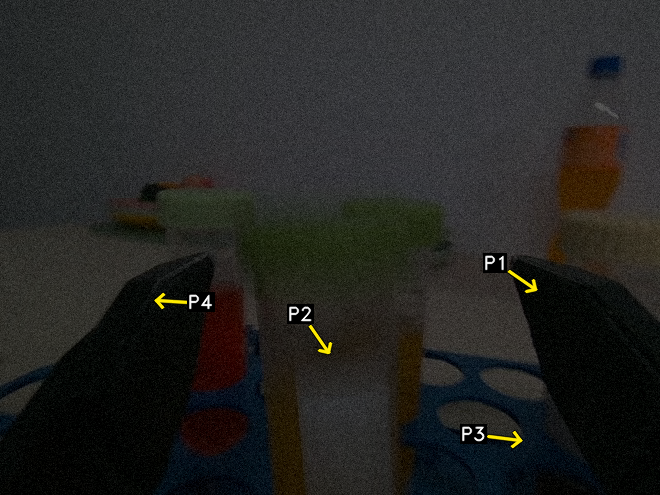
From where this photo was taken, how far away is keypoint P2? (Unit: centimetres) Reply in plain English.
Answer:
Somewhere near 8.2 cm.
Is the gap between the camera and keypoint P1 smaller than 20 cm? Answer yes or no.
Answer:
yes
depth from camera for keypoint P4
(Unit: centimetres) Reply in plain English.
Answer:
Around 7.0 cm.
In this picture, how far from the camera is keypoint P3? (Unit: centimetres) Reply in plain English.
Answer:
I'd say 13.4 cm.
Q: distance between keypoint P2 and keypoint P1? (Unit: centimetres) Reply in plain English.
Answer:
Somewhere around 4.7 cm.
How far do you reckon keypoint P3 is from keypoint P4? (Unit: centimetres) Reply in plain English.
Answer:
Best guess: 12.7 cm.
